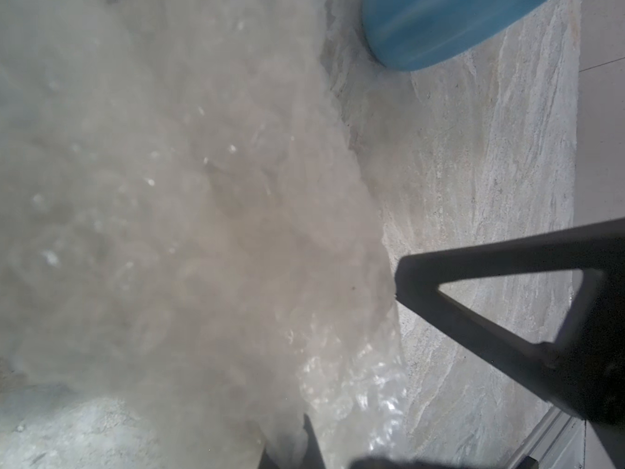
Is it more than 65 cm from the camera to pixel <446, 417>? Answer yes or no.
no

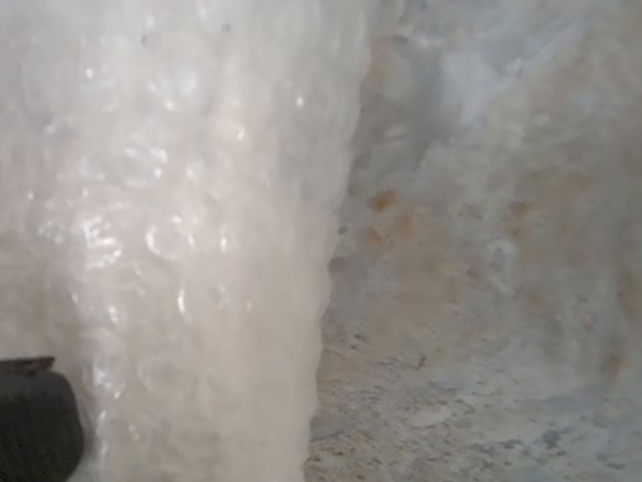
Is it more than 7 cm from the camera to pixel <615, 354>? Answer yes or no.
yes

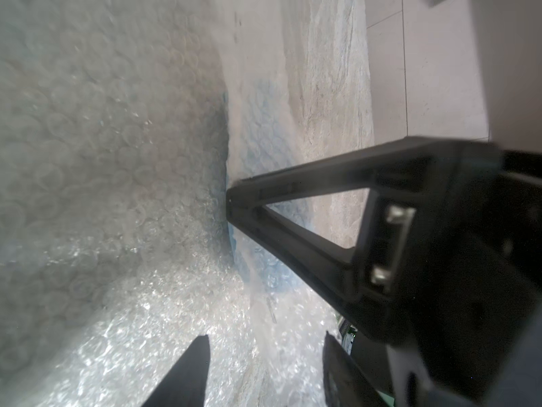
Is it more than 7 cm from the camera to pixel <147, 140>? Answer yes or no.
yes

